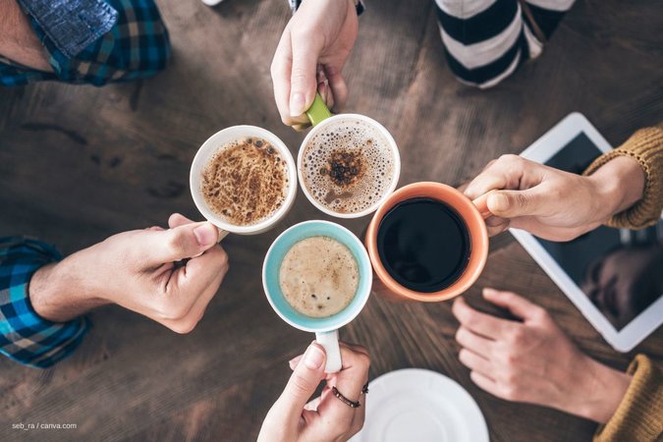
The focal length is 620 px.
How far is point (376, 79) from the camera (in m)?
0.619
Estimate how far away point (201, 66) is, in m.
0.625
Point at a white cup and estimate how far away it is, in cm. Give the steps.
Position in the image: (210, 153)
Edge pixels: (228, 128), (253, 234)
Apparent span = √((253 - 228)² + (234 - 128)²) = 109 px
Actual span ≈ 8.6 cm
Depth = focal length · actual span / apparent span = 620 · 8.6 / 109 = 48.9 cm
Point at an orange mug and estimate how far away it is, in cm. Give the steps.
Position in the image: (466, 215)
Edge pixels: (373, 290), (486, 196)
Apparent span = √((486 - 373)² + (290 - 196)²) = 147 px
Actual span ≈ 10.8 cm
Depth = focal length · actual span / apparent span = 620 · 10.8 / 147 = 45.6 cm
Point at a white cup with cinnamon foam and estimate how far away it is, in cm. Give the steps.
Position in the image: (244, 180)
Edge pixels: (241, 234), (246, 126)
Apparent span = √((246 - 241)² + (234 - 126)²) = 108 px
Actual span ≈ 8.7 cm
Depth = focal length · actual span / apparent span = 620 · 8.7 / 108 = 49.9 cm
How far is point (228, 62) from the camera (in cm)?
62.5
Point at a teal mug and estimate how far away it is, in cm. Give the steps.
Position in the image: (300, 318)
Edge pixels: (303, 222), (335, 371)
Apparent span = √((335 - 303)² + (371 - 222)²) = 152 px
Actual span ≈ 12.0 cm
Depth = focal length · actual span / apparent span = 620 · 12.0 / 152 = 48.9 cm
